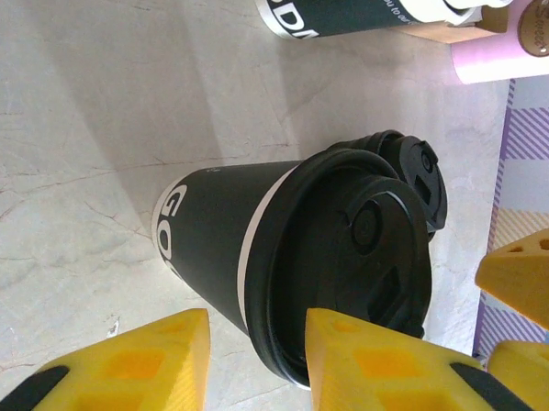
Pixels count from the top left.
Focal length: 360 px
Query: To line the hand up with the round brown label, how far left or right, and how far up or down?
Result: 28.0 centimetres right and 6.6 centimetres up.
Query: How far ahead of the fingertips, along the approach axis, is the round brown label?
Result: Roughly 32.2 centimetres.
